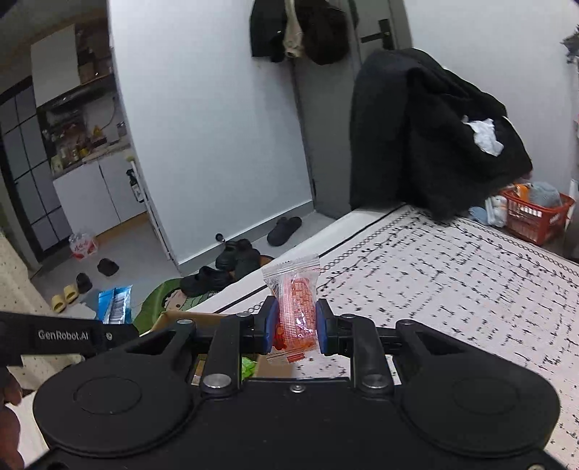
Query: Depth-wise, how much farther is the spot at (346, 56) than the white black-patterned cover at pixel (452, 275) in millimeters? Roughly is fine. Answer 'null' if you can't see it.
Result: 656 mm
